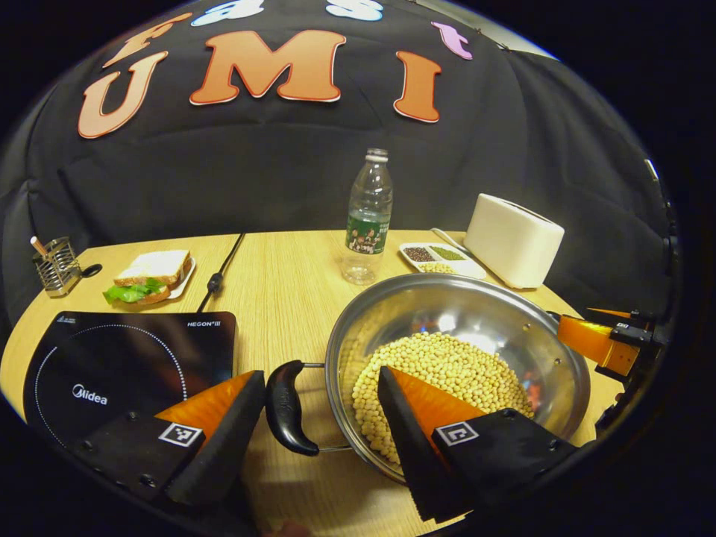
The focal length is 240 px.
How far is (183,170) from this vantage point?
0.417 metres

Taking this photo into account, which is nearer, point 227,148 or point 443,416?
point 443,416

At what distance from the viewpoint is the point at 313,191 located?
0.548 metres

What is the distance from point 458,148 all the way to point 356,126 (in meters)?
0.321

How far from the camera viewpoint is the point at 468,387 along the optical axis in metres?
0.201

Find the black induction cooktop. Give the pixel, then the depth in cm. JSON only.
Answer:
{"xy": [133, 358], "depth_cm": 12.4}

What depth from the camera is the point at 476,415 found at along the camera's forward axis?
84mm

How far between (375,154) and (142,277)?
1.270 feet

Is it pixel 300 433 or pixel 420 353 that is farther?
pixel 420 353

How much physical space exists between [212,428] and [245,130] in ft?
1.919

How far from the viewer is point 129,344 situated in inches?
5.30

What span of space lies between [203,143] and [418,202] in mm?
602

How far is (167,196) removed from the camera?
0.435 metres

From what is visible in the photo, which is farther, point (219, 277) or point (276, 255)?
point (276, 255)

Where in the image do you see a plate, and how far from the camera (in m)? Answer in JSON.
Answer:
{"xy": [182, 285], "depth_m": 0.285}

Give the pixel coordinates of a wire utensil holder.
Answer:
(57, 265)

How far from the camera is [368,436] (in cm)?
14.7

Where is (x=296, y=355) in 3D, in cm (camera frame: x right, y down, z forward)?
(-6.2, 10.4, 22.9)

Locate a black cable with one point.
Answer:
[218,276]

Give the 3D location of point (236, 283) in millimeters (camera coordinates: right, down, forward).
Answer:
(-184, 27, 328)

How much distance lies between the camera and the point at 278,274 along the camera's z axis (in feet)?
1.228

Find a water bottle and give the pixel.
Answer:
[368, 216]

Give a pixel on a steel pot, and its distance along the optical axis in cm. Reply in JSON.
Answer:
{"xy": [438, 306], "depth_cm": 27.8}
